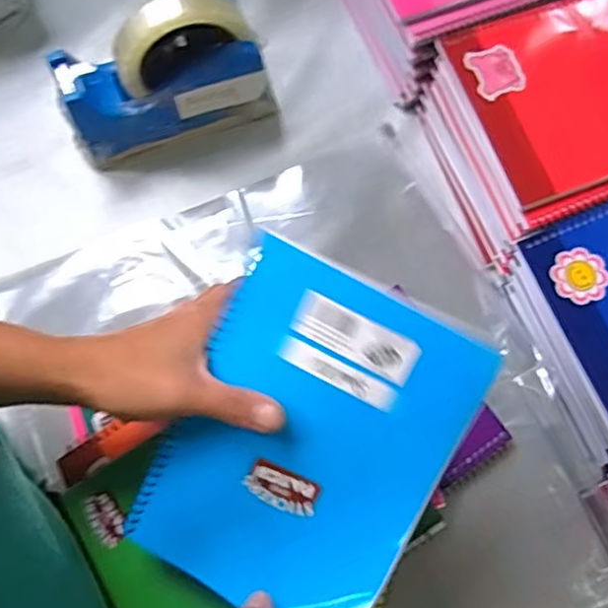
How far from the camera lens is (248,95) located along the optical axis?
0.506m

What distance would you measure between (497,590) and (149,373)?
0.967 feet

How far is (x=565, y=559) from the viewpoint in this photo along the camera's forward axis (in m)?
0.441

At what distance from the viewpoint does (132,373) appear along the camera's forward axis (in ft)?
1.104

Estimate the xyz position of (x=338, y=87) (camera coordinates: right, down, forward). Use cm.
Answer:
(3.1, -19.2, 54.9)

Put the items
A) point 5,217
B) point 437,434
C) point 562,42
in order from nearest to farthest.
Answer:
1. point 437,434
2. point 562,42
3. point 5,217

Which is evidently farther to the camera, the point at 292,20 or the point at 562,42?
the point at 292,20

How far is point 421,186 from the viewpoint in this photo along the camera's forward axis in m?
0.517

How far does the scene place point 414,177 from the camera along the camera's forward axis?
1.702ft

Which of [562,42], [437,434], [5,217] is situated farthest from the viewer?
[5,217]

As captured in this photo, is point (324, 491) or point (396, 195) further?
point (396, 195)

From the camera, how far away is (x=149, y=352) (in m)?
0.344

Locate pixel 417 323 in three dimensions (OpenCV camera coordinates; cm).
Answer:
(6.0, 1.0, 32.6)

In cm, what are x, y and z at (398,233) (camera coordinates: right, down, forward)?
(7.8, -5.9, 51.0)

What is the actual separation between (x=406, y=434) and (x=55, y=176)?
1.203 feet

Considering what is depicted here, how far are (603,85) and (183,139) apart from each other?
0.334 metres

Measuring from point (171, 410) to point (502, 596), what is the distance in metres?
0.279

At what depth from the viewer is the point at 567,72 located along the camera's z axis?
460 millimetres

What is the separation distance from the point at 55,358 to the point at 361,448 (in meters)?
0.171

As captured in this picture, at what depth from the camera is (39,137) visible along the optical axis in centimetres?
53.5

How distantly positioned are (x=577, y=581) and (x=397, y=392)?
0.740 feet

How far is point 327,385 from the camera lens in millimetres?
344
